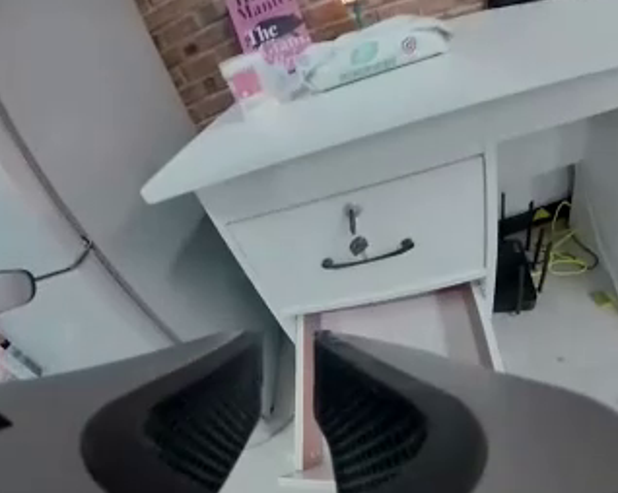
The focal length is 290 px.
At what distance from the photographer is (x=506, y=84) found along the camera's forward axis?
17.0 cm

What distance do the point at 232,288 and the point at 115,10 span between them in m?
0.716

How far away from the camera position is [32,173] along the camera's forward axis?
0.900 ft

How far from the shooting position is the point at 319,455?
0.466m

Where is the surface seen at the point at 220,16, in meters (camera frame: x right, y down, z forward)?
(-0.221, -0.576, 0.581)

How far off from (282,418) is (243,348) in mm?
809

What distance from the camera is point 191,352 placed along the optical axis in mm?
89

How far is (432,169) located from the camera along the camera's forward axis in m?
0.284

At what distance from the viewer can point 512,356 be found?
0.686m

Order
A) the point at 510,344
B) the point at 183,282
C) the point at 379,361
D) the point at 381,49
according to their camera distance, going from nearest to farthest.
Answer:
the point at 379,361
the point at 381,49
the point at 183,282
the point at 510,344

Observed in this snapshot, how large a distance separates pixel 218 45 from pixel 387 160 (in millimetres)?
640

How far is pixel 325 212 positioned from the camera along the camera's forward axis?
0.326 m

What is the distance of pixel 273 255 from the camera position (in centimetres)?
37.7

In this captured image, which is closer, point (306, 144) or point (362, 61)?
point (306, 144)

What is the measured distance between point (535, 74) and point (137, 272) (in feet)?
1.806

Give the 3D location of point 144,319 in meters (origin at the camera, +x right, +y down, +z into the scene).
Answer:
(-0.257, 0.123, 0.431)

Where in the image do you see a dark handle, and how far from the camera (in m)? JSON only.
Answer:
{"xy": [368, 255], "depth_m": 0.368}

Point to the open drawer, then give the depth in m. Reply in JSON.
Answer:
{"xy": [397, 325], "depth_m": 0.539}

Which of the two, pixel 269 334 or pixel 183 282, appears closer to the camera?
pixel 183 282
